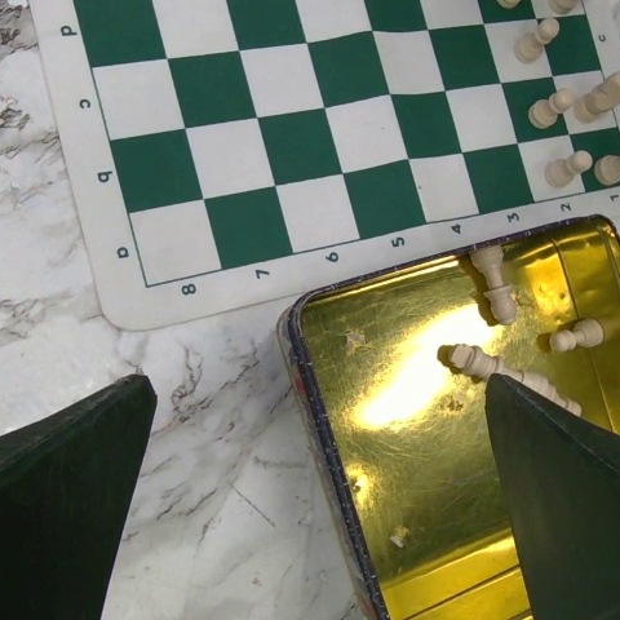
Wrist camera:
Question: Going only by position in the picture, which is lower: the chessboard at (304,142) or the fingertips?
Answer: the fingertips

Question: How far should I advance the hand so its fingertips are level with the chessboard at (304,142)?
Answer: around 17.8cm

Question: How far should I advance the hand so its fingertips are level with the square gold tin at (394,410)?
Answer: around 6.8cm

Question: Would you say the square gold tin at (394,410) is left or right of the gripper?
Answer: right

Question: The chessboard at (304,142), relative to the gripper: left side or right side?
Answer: left

